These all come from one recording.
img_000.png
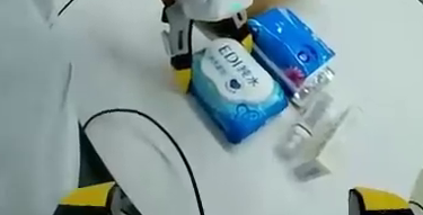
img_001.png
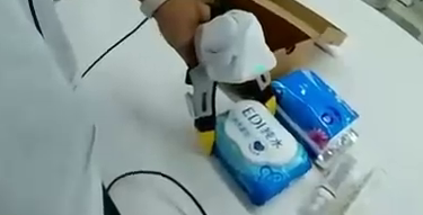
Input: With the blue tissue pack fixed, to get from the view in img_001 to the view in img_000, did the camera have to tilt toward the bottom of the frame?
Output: yes
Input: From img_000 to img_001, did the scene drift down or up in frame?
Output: down
